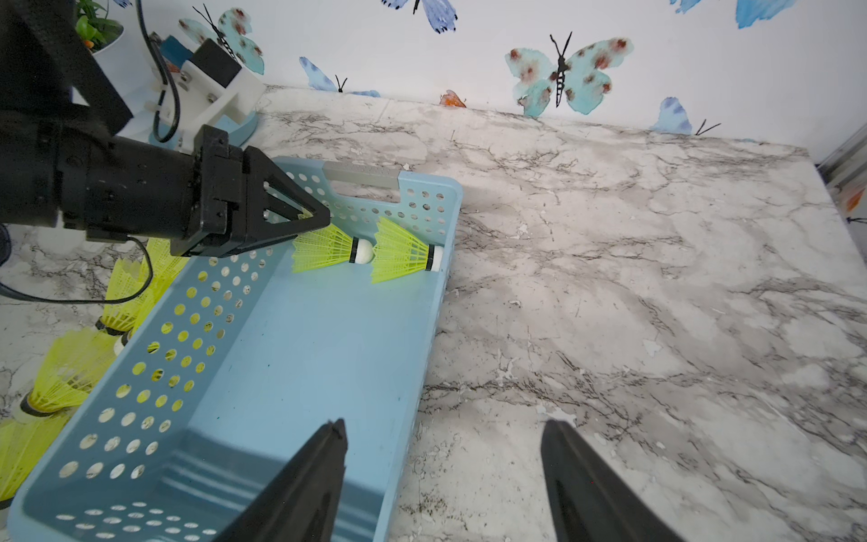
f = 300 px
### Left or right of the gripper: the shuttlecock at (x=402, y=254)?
left

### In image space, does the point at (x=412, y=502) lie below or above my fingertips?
below

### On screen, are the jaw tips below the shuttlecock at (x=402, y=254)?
yes

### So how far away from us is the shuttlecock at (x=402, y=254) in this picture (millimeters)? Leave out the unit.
298

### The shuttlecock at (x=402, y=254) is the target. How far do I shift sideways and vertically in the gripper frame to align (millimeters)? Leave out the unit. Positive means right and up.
[-35, -33]

